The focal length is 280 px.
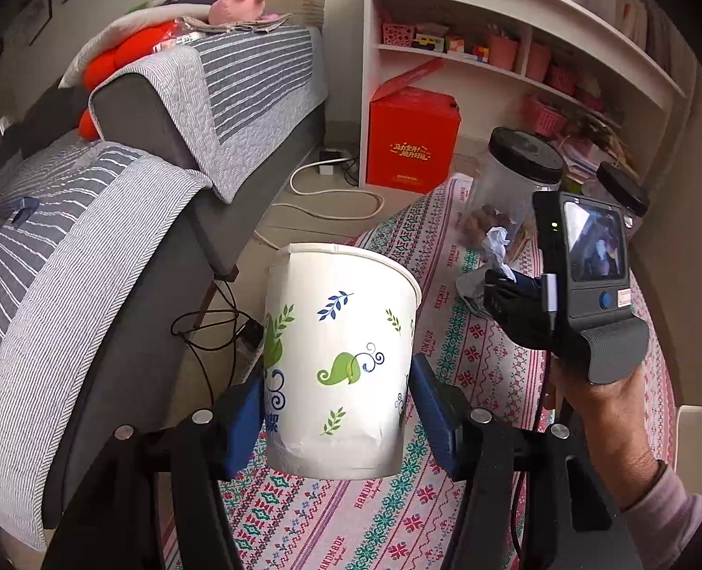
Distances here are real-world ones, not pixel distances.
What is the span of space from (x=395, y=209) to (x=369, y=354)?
79.4 cm

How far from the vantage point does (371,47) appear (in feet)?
1.835

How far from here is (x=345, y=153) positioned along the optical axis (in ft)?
3.200

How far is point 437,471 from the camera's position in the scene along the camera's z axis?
197mm

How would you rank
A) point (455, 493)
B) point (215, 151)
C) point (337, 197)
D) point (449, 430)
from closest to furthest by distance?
point (449, 430)
point (455, 493)
point (215, 151)
point (337, 197)

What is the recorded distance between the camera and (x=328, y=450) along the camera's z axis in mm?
78

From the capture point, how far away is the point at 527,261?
1.118ft

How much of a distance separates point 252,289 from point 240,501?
509mm

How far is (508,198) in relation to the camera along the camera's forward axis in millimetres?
263

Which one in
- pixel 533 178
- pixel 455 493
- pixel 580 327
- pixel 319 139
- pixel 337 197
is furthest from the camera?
pixel 319 139

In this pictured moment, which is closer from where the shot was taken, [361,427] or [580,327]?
[361,427]

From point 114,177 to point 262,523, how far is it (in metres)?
0.426

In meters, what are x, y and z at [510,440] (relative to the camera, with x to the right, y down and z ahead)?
(0.045, 0.043, 0.061)

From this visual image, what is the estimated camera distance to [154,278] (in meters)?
0.377

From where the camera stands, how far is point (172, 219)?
0.312m

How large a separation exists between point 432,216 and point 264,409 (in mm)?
373

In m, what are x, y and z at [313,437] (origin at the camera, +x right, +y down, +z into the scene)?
(-0.011, 0.047, 0.079)

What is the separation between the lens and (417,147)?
0.762 meters

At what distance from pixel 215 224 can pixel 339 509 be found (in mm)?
523

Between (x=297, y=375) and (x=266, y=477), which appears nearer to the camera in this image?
(x=297, y=375)

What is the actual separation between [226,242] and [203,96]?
31.6cm

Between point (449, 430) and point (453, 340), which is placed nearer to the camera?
point (449, 430)

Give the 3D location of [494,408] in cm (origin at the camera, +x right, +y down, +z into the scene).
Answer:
(13.8, 11.7, 22.8)
